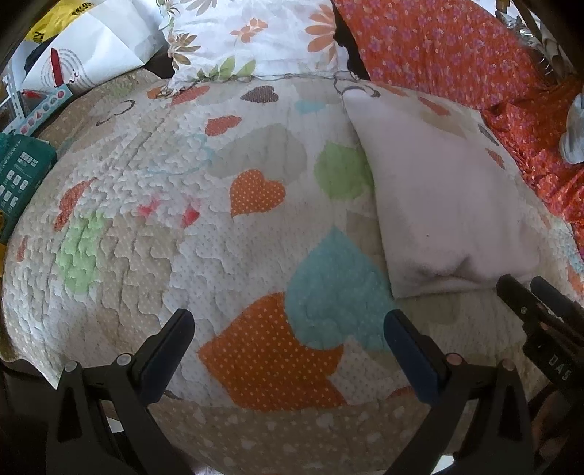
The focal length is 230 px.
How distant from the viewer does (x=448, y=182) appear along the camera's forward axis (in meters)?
0.160

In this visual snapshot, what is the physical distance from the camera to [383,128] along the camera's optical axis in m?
0.192

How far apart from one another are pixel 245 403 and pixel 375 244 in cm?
15.1

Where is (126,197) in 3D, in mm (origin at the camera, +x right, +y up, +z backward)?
(-185, 54, -202)

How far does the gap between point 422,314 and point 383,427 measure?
8.8cm

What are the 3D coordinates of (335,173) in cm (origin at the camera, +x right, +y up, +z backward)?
(4.8, 7.4, -21.9)

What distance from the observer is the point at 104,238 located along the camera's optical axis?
16.8 cm

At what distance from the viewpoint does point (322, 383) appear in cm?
12.3

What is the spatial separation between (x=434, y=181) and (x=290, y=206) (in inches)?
5.13

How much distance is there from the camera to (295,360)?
130 millimetres

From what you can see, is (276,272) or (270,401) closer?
(270,401)

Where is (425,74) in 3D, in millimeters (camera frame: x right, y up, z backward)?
(374, 468, -396)

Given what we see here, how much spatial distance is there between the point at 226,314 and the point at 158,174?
190mm

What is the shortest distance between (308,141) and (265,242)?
0.503 ft

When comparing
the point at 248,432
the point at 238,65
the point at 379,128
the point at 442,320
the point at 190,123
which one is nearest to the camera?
the point at 248,432

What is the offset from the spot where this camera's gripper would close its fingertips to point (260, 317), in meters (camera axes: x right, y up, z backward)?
(-0.019, -0.014, -0.013)

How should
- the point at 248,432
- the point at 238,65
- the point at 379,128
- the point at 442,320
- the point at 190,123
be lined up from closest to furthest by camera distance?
the point at 248,432, the point at 442,320, the point at 379,128, the point at 190,123, the point at 238,65

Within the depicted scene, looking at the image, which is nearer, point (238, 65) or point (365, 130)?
point (365, 130)

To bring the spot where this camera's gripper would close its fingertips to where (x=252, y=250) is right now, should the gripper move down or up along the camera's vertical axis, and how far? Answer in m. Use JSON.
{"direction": "up", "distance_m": 0.031}

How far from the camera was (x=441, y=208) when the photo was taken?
14.5 cm

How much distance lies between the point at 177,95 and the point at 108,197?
0.300 m

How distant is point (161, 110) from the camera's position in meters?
0.321

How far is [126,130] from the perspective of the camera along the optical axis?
0.939ft

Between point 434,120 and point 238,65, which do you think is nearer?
point 434,120

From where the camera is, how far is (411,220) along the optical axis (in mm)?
140

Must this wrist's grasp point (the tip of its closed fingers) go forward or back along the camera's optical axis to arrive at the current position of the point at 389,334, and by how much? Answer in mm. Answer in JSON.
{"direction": "back", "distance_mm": 32}

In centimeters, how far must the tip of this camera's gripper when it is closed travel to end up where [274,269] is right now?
3.7
